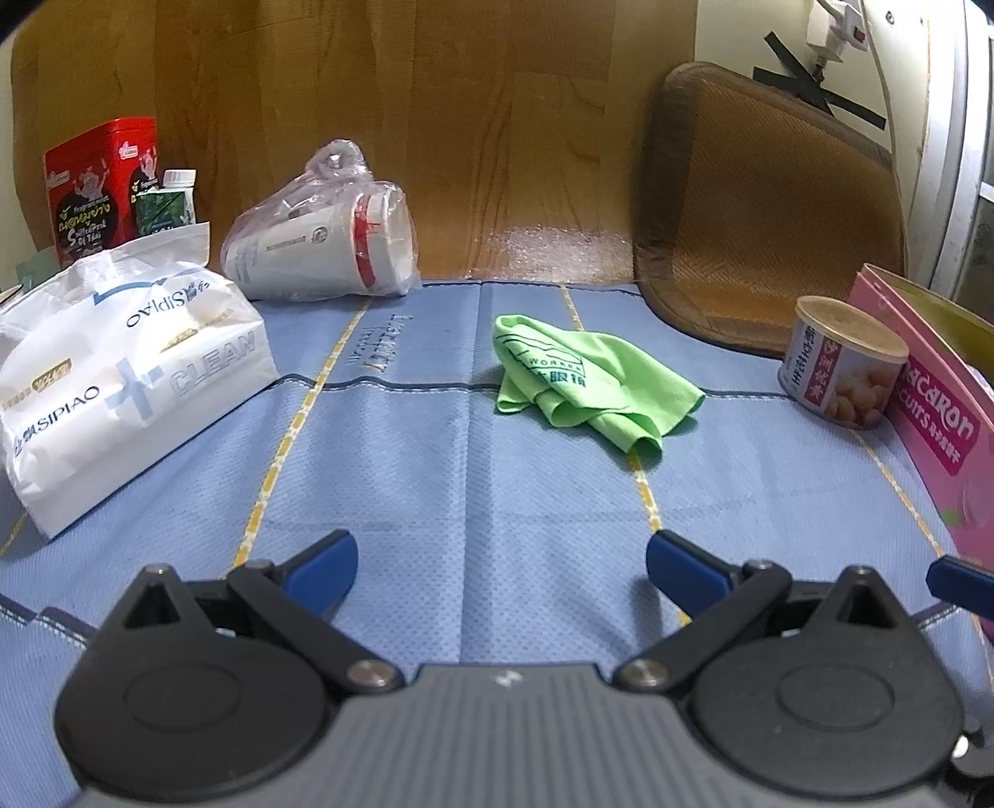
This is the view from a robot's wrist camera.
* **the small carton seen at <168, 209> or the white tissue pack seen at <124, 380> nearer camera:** white tissue pack
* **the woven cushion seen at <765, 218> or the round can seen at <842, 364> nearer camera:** round can
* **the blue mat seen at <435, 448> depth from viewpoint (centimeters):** 20
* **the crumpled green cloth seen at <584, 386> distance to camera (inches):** 8
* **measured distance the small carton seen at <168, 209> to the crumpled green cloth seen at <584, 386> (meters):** 0.33
